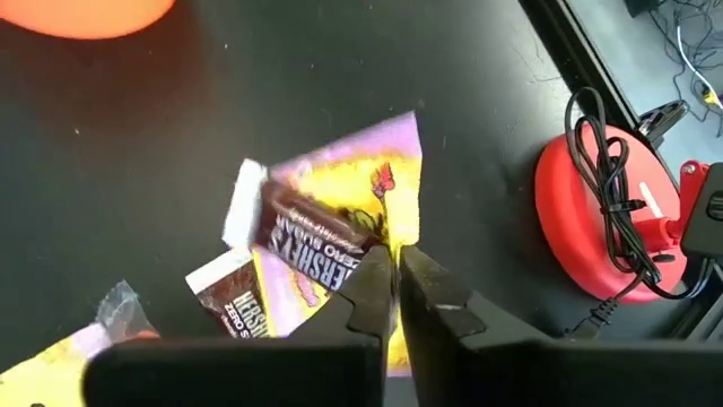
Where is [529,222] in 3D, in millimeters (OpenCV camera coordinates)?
(126, 15, 271)

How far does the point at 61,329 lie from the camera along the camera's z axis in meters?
0.162

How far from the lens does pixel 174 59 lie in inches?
8.52

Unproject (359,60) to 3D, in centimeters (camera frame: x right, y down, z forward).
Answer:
(0.1, -10.1, 26.2)

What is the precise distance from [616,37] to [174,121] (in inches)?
99.13

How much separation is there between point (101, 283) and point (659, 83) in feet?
8.727

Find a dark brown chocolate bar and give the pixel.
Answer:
[311, 242]

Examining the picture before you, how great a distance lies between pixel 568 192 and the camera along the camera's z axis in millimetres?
271

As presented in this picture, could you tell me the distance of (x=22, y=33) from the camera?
7.58 inches

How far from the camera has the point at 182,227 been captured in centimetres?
19.1

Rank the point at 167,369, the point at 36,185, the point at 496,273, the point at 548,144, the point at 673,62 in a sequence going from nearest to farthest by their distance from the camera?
1. the point at 167,369
2. the point at 36,185
3. the point at 496,273
4. the point at 548,144
5. the point at 673,62

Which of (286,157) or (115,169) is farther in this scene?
(286,157)

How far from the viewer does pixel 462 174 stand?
0.862 ft

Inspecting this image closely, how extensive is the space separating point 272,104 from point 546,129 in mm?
224

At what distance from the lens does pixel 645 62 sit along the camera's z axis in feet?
6.664

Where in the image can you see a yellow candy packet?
(402, 210)

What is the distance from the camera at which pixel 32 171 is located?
0.578 ft

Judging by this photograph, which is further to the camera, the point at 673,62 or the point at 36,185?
the point at 673,62

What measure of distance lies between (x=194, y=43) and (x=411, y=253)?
0.204 m
